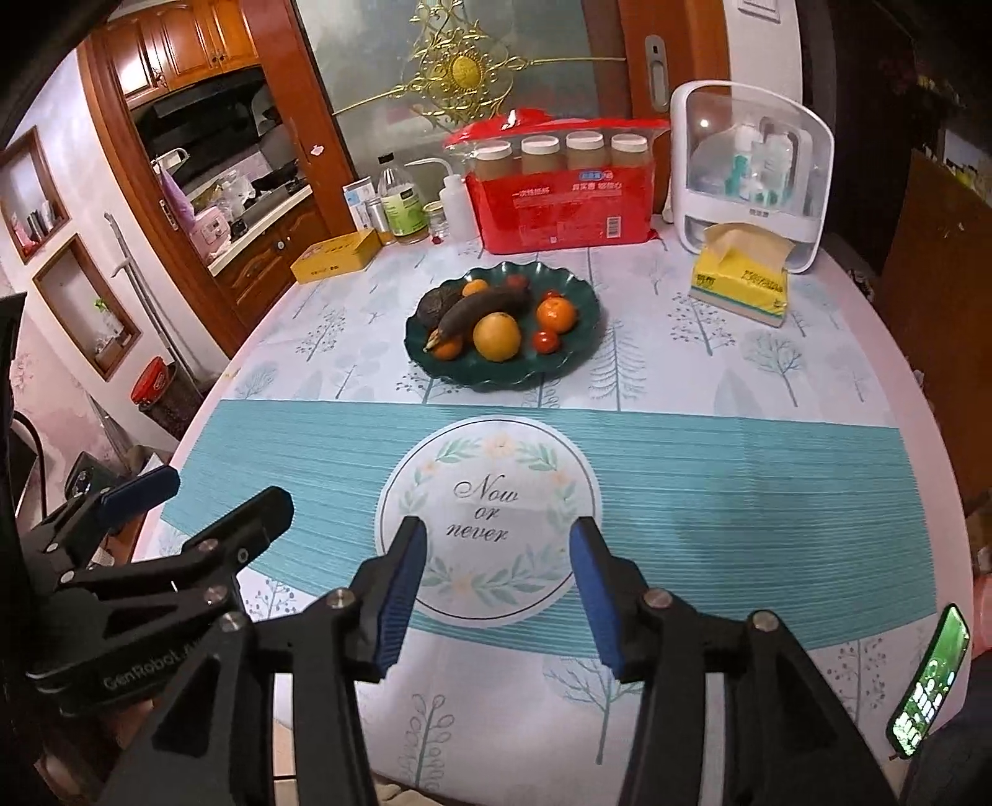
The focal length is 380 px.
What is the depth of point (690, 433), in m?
0.329
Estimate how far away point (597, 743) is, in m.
0.192
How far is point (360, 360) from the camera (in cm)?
48.5
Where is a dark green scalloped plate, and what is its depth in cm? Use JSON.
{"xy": [470, 371], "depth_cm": 42.1}
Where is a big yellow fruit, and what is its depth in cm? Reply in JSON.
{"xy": [497, 334], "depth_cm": 39.7}
